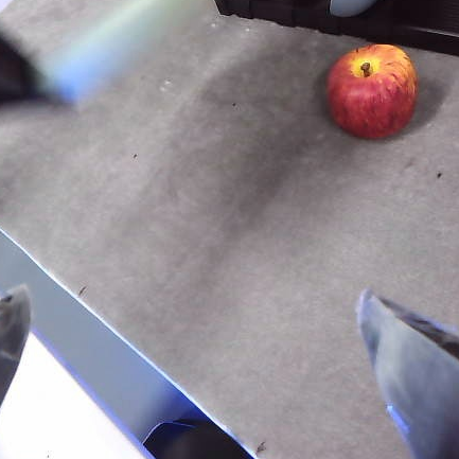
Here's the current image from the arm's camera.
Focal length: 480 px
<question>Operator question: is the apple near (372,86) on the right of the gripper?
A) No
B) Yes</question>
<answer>B</answer>
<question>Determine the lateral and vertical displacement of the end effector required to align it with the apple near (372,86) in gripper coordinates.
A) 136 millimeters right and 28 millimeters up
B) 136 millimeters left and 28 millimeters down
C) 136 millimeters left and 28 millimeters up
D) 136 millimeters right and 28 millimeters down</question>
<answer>A</answer>
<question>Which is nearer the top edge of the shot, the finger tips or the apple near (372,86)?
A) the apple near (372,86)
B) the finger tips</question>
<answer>A</answer>
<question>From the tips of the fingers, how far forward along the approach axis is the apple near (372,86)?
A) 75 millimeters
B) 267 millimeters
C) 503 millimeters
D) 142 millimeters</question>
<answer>B</answer>
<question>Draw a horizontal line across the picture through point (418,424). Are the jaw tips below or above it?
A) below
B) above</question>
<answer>B</answer>
